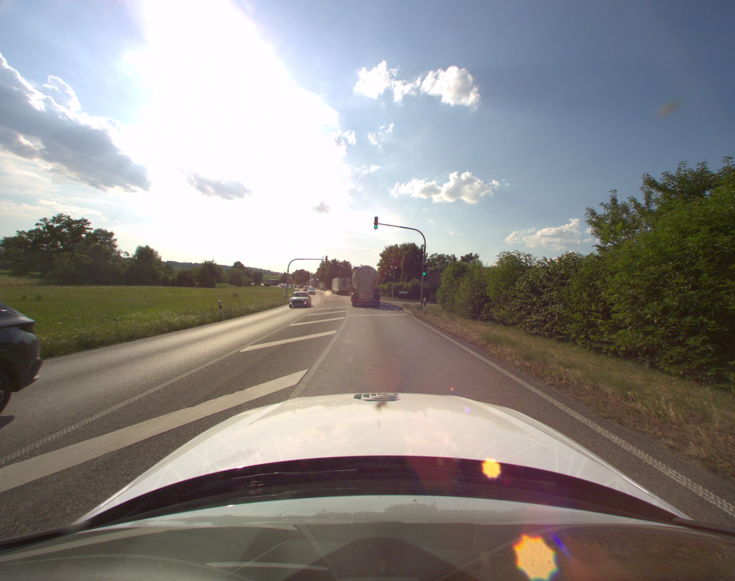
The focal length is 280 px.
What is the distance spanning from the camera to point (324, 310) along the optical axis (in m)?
21.0

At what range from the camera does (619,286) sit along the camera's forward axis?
5.75 m

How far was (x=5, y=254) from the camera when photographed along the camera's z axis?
56.9 meters

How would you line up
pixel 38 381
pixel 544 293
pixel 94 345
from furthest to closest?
1. pixel 544 293
2. pixel 94 345
3. pixel 38 381

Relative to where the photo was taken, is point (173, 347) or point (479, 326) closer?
point (173, 347)

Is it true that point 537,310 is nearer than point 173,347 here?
No

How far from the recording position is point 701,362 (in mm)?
4563

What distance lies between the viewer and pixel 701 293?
4457 mm

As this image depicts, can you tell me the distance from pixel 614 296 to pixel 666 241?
4.74ft

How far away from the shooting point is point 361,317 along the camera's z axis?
15.5m

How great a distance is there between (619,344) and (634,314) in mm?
1003

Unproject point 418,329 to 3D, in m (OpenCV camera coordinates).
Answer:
(1.76, 1.55, 10.67)

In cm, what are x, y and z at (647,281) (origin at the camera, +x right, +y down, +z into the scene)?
(520, -14, 521)

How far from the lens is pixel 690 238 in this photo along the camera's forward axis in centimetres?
459

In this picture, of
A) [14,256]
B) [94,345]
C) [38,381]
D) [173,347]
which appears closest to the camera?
[38,381]

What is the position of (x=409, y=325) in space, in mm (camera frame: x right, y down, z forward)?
(1560, 1549, 11773)

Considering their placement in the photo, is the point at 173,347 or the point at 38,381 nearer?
the point at 38,381

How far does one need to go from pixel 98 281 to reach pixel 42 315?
65.2 m

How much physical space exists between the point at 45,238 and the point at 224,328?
80.5m

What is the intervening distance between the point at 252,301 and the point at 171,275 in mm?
66058

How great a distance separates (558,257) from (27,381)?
38.3ft

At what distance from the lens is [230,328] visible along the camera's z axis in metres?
11.3

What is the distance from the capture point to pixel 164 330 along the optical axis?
35.0ft
